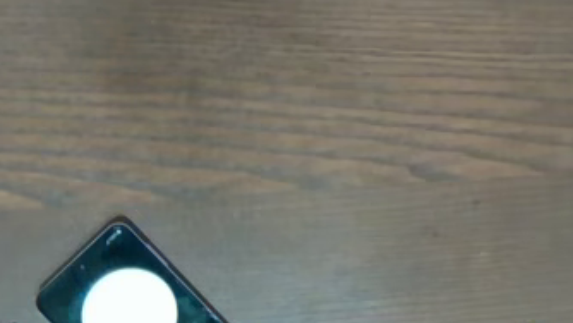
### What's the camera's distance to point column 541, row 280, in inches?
Roughly 15.8 inches from the viewpoint.

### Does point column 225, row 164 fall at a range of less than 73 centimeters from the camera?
yes

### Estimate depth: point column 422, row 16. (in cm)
Roughly 40.6 centimeters from the viewpoint.

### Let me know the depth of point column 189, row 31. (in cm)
Maybe 36.7 centimeters.

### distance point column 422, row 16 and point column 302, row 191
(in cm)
Approximately 15.6 centimeters.

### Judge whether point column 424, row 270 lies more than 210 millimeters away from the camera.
yes

